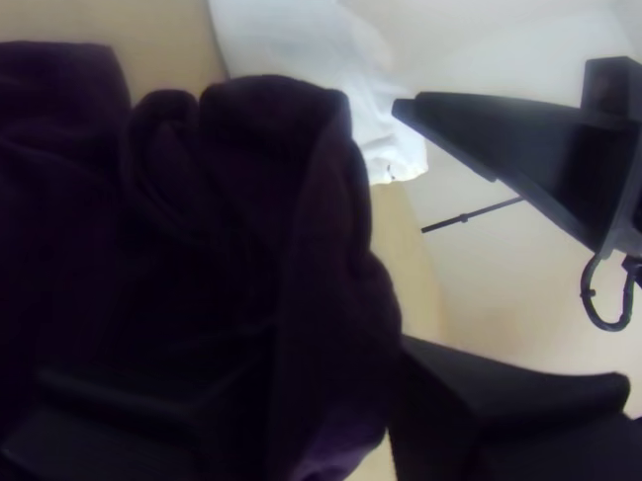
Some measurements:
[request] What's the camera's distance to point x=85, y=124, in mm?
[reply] 108 millimeters
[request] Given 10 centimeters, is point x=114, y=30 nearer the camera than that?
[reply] no
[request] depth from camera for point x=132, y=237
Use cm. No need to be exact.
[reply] 11 centimeters
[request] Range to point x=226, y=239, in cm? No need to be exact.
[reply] 11 centimeters
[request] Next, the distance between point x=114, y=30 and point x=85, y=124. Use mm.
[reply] 78 millimeters
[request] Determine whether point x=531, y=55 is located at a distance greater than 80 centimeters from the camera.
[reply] yes
